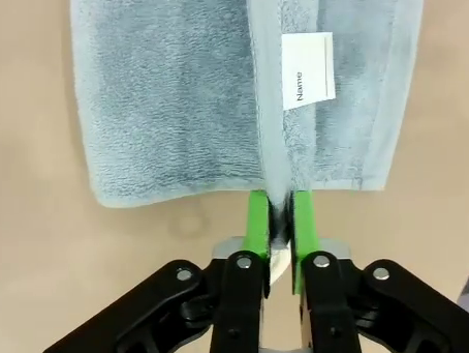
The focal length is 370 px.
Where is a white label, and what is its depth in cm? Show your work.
Location: (307, 68)
Edge pixels: (306, 33), (309, 104)
Size in the image = √((309 - 306)² + (104 - 33)²) = 71 px
Real size ≈ 3.3 cm
Depth = focal length × real size / size in the image = 370 × 3.3 / 71 = 17.2 cm
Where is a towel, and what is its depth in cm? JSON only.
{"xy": [164, 41], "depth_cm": 17.2}
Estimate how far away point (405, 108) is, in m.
0.211
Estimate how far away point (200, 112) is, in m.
0.183
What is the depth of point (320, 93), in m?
0.182
